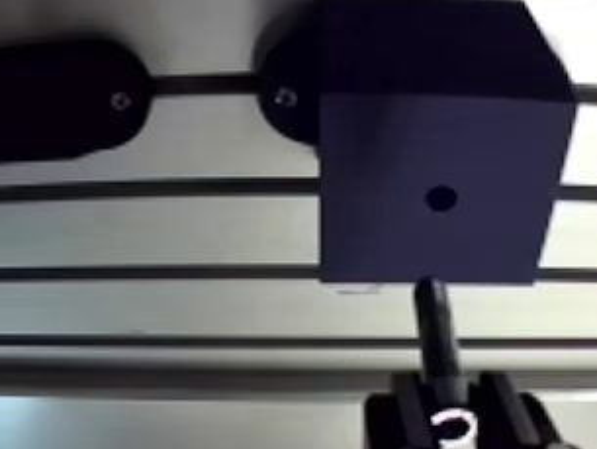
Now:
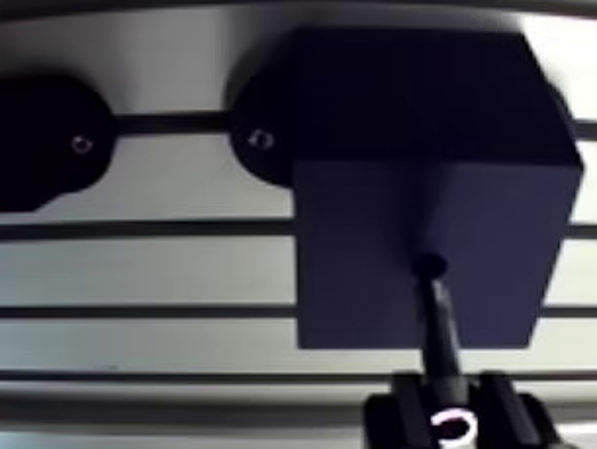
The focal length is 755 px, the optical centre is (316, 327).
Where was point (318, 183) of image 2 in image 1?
[341, 123]
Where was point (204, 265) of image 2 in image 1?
[229, 225]
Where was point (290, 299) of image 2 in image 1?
[314, 258]
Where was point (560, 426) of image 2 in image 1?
[567, 394]
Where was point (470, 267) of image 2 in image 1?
[479, 208]
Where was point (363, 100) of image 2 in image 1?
[380, 50]
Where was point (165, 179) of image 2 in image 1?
[196, 139]
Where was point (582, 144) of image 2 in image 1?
[580, 107]
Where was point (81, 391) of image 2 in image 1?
[106, 357]
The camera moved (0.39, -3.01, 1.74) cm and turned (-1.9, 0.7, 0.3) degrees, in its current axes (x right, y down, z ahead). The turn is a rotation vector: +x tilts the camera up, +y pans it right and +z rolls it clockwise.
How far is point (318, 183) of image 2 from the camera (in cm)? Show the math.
In image 1: (341, 123)
Lens distortion: too large to triangulate
Depth ≈ 18.4 cm
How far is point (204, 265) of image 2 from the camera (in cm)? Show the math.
In image 1: (229, 225)
Lens distortion: small
With the camera's turn undone = (229, 225) rotated by (1.9, -0.7, -0.3) degrees = (219, 200)
Parallax in y = 200 − 265 = -65 px
Pixels from centre = 200 − 327 = -127 px
Depth = (focal length × move down − pixels from centre × move ahead) / parallax = (755 × (-3.01) − (-127) × 1.74) / (-65) = (-2272.55 − (-220.98)) / (-65) = -2051.57 / (-65) = 31.6 cm
